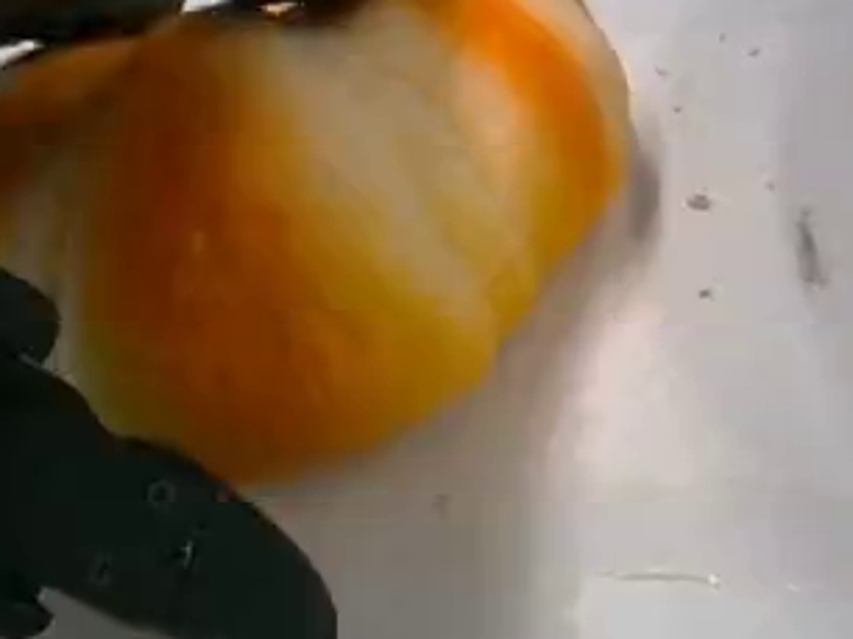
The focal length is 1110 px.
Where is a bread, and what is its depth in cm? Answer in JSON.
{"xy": [313, 221], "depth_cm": 13.1}
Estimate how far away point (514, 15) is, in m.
0.147
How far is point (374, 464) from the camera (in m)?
0.151
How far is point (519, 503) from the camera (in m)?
0.141
